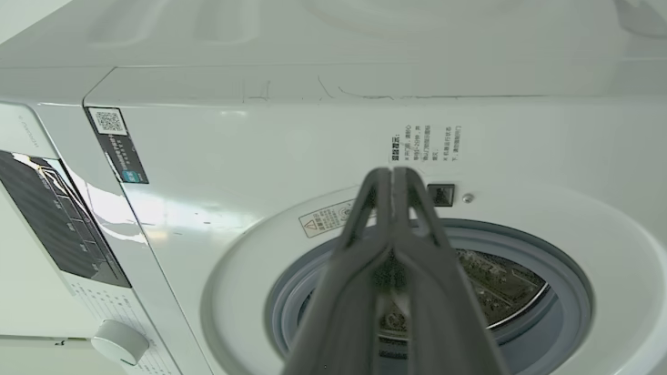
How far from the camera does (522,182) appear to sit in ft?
1.036

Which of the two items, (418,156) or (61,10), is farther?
(61,10)

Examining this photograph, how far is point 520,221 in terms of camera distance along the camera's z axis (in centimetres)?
37.1

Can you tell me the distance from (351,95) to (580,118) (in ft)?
0.500

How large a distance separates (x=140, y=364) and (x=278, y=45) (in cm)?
42.6

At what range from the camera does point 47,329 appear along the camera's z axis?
1.736m

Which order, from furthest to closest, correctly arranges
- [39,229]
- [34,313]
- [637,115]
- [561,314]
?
[34,313]
[561,314]
[39,229]
[637,115]

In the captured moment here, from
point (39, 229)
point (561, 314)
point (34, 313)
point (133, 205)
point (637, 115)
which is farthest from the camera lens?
point (34, 313)

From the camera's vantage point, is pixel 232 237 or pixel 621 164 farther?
pixel 232 237

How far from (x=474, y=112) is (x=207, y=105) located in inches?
6.89

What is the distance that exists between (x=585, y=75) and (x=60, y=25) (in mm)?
445

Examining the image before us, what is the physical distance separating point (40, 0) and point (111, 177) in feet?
2.517

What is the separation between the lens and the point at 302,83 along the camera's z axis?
0.306 m

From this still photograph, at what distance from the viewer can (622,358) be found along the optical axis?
0.494 meters

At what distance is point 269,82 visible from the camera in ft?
1.023

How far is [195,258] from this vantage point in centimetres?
40.8

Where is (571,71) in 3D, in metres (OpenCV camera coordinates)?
(0.168, -0.082, 0.295)

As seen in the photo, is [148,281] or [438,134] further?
[148,281]

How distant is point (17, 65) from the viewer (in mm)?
361

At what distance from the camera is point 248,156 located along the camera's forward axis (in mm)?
325

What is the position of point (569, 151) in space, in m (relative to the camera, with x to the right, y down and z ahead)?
(0.164, -0.025, 0.295)

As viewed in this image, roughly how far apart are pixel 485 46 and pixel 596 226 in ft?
0.598

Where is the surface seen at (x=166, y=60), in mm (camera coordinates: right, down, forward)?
(-126, -97, 350)
